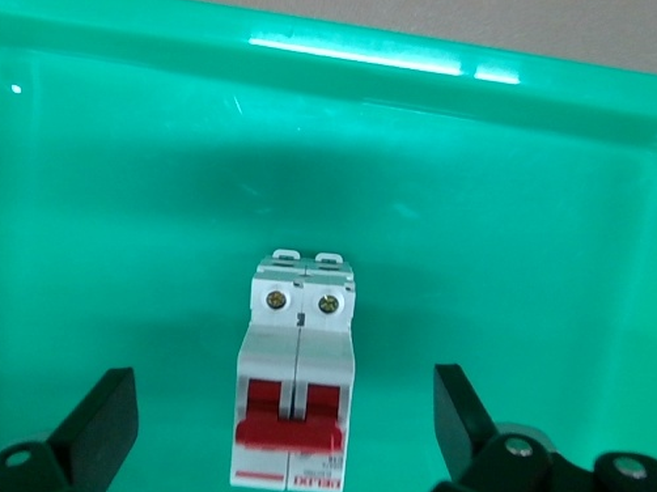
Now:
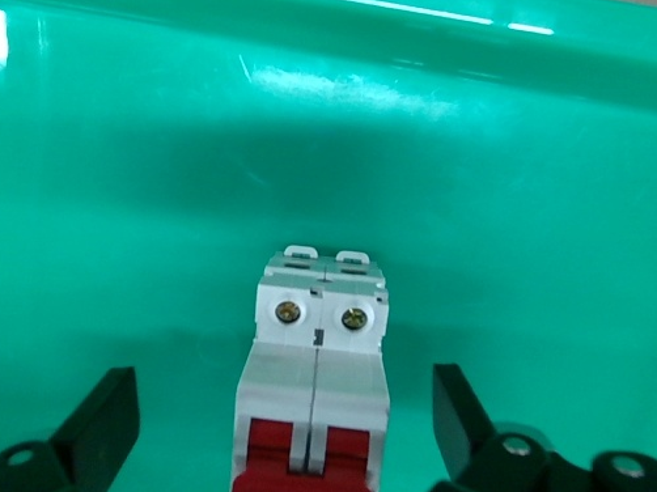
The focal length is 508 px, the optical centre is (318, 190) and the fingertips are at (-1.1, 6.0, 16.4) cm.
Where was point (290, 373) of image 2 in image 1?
[278, 345]
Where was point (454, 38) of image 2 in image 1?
[409, 82]
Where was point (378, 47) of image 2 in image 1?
[347, 88]
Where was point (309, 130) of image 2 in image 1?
[292, 154]
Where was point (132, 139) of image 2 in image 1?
[145, 162]
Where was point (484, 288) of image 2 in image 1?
[438, 282]
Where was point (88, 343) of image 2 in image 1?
[110, 332]
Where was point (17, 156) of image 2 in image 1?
[49, 178]
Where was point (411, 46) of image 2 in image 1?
[374, 87]
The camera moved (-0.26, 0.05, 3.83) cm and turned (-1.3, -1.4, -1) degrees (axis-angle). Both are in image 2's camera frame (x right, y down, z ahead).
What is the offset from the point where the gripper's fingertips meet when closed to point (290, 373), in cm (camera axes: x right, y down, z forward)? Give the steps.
Match in image 1: (278, 345)
Lens distortion: small
Corrected for the turn = (278, 345) rotated by (1.3, 1.4, 1) degrees = (288, 332)
Disparity in y = 332 - 373 = -41 px
Pixels from centre = 332 - 190 = 142 px
Depth = (focal length * move down - pixels from centre * move ahead) / disparity = (508 * 0.05 - 142 * 3.83) / (-41) = (25.4 - 543.86) / (-41) = -518.46 / (-41) = 12.6 cm
Right of the camera = (x - centre x) * depth / focal length = (290 - 318) * 12.6 / 508 = -0.7 cm
Down from the camera = (y - centre y) * depth / focal length = (373 - 190) * 12.6 / 508 = 4.5 cm
Offset = (right, down, depth) - fingertips = (-0.7, 4.5, 12.6) - (-1.1, 6.0, 16.4) = (0.4, -1.5, -3.8) cm
Between the fingers? maybe
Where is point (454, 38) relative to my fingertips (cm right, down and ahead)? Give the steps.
Match in image 1: (409, 82)
Lens distortion: small
Corrected for the turn = (409, 82) rotated by (1.3, 1.4, 1) degrees = (424, 71)
Disparity in y = 71 - 38 = 33 px
Pixels from centre = 71 - 190 = -119 px
Depth = (focal length * move down - pixels from centre * move ahead) / disparity = (508 * 0.05 - (-119) * 3.83) / 33 = (25.4 - (-455.77)) / 33 = 481.17 / 33 = 14.6 cm
Right of the camera = (x - centre x) * depth / focal length = (454 - 318) * 14.6 / 508 = 3.9 cm
Down from the camera = (y - centre y) * depth / focal length = (38 - 190) * 14.6 / 508 = -4.4 cm
Offset = (right, down, depth) - fingertips = (3.9, -4.4, 14.6) - (-1.1, 6.0, 16.4) = (5.0, -10.4, -1.8) cm
Between the fingers? no
